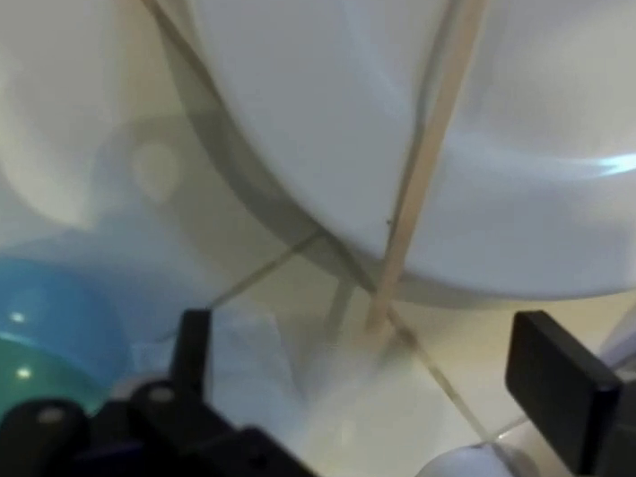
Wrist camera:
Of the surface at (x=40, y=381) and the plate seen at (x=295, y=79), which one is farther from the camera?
the surface at (x=40, y=381)
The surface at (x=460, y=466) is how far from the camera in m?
0.247 meters
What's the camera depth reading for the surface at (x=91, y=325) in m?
0.167 meters
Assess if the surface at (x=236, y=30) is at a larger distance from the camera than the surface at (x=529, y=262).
no
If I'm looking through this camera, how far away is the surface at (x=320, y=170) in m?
0.172 meters
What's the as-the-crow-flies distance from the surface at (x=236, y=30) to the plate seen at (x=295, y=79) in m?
0.019 meters
